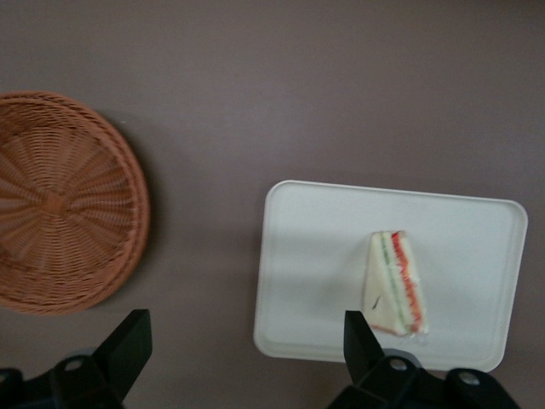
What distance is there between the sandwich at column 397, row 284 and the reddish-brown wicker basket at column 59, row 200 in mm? 482
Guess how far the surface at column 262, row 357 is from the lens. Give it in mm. 505
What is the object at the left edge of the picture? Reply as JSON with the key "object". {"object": "basket"}
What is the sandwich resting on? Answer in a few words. On the white tray
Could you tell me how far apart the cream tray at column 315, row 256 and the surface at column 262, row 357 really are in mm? 178
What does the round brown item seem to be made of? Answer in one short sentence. It seems to be made of woven wicker.
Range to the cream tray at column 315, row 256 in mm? 486
